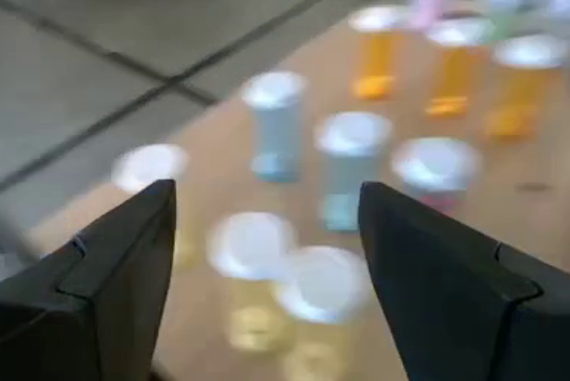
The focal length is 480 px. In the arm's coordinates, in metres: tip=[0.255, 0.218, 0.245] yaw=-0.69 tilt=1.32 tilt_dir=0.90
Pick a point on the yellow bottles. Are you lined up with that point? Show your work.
Yellow bottles: pixel (252, 280)
Where the gripper would land if it went straight down: below the image
Offset right in the image ≈ -0.010 m
Offset up in the image ≈ 0.034 m
Image right, in the arm's axes = (cos(yaw), sin(yaw)) = (cos(-0.69), sin(-0.69)) = (0.771, -0.637)
Image up, in the arm's axes = (-sin(yaw), cos(yaw)) = (0.637, 0.771)
Move = offset right × image right + offset up × image up = -0.010 × (0.771, -0.637) + 0.034 × (0.637, 0.771) = (0.014, 0.033) m
Target = tip + move = (0.255, 0.218) + (0.014, 0.033) = (0.269, 0.251) m
Distance to move = √(0.014² + 0.033²) = 0.036 m
Lined up (within 0.02 m)? 0.036 ≥ 0.02, so no
